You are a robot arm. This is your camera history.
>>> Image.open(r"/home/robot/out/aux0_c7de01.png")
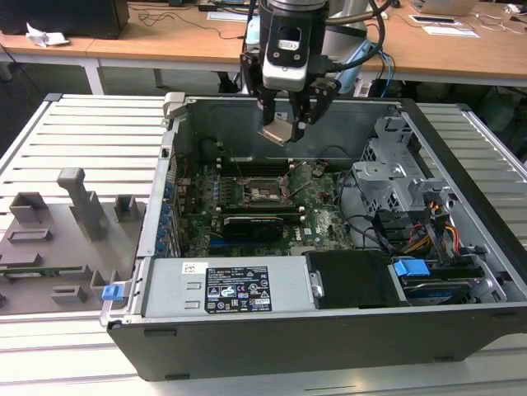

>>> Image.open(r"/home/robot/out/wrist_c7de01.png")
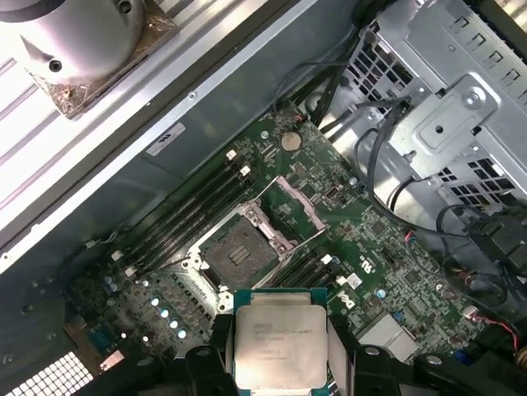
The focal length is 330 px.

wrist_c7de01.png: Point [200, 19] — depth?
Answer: 36.2 cm
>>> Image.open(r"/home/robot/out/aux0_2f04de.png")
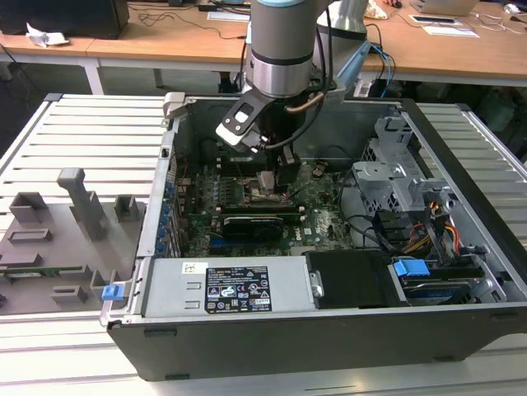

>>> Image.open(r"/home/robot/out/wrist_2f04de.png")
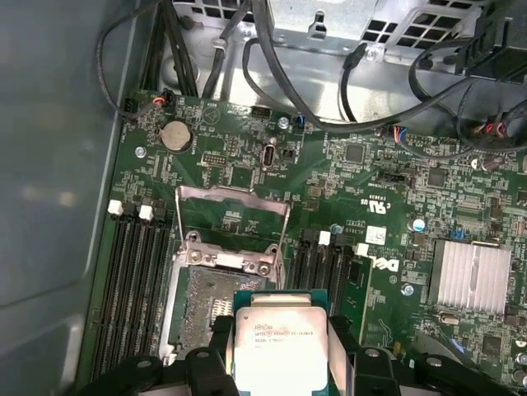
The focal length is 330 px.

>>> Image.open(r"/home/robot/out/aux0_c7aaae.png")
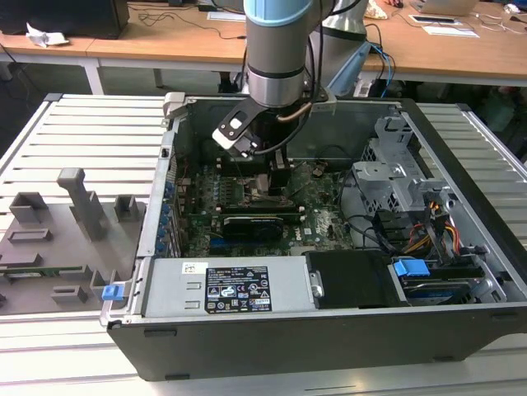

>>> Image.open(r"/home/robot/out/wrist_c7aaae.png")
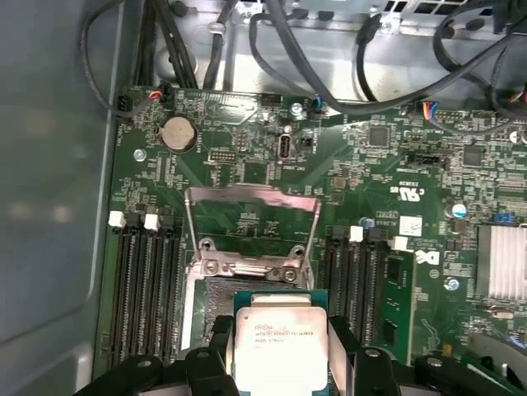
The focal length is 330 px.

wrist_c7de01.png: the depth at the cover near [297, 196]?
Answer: 32.9 cm
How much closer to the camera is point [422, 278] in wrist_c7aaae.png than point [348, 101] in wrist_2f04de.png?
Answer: 3.4 cm
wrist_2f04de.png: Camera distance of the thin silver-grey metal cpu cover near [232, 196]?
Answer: 22.2 cm
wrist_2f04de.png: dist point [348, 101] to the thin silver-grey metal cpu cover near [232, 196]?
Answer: 10.5 cm
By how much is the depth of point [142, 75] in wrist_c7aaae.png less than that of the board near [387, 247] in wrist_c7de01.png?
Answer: 10.6 cm
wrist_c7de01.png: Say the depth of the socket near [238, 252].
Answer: 32.4 cm
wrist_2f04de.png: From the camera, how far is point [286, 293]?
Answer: 15.9 cm
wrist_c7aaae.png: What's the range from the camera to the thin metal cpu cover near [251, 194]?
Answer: 19.8 cm
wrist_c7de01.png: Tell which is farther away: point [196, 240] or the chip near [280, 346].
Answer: point [196, 240]
